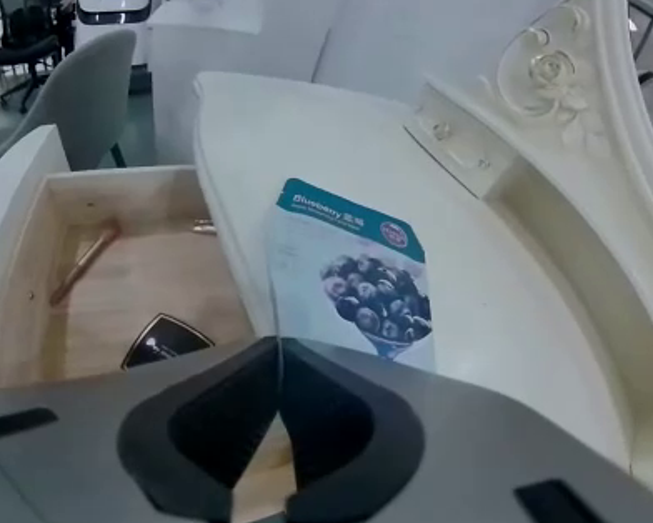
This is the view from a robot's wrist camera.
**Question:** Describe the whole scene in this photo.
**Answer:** A gripper is next to a pale packet with a blueberry picture and a teal top, in front of a white table with carved floral decoration. To the left is a wooden drawer containing a rose-gold stick and a black item with a gold-coloured edge. A grey chair and other furniture can be seen in the background.

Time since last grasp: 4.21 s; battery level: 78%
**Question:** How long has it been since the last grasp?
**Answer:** 4.21 s

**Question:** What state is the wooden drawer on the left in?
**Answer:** Open

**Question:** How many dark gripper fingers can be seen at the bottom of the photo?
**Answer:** There are two dark gripper fingers.

**Question:** What depth would a depth sensor at the camera report for point (x=299, y=107) in mm?
**Answer:** Roughly 285 millimetres from the viewpoint.

